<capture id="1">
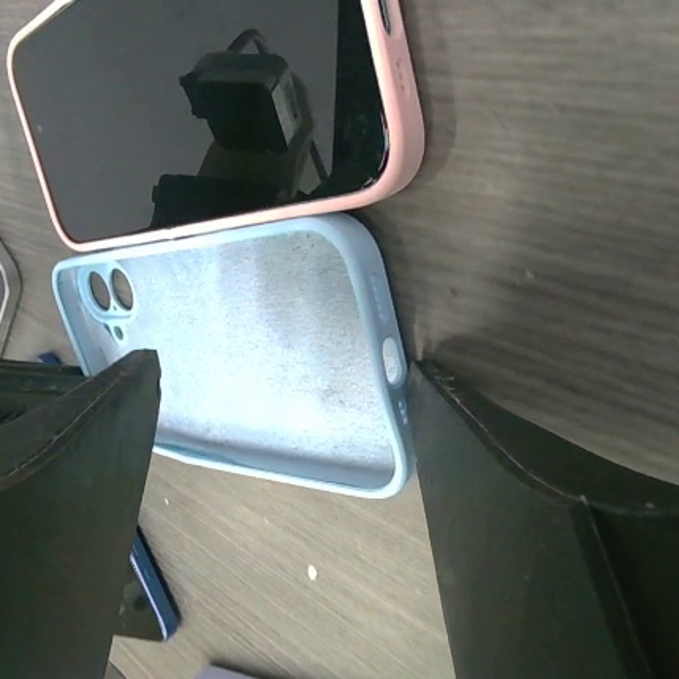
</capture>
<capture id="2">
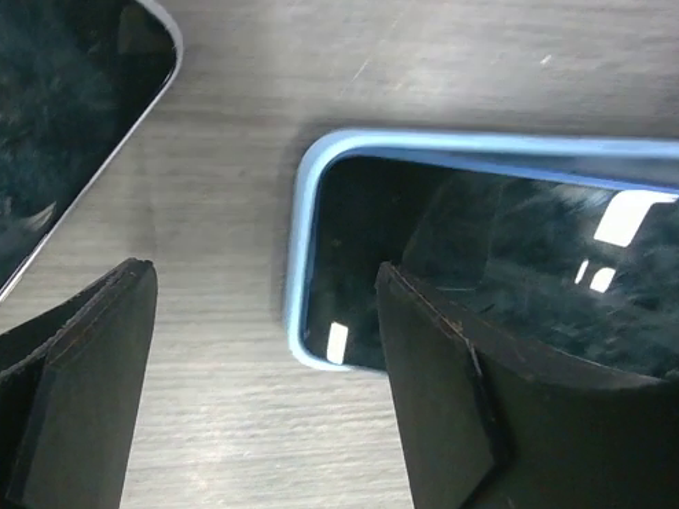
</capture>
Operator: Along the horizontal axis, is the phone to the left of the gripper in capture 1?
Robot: Yep
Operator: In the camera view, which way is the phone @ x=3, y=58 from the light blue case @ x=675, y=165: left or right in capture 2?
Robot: Left
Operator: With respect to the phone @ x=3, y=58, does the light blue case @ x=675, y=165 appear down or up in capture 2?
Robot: Down
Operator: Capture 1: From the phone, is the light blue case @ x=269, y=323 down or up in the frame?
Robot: Down
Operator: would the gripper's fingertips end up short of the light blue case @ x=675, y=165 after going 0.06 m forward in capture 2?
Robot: Nope
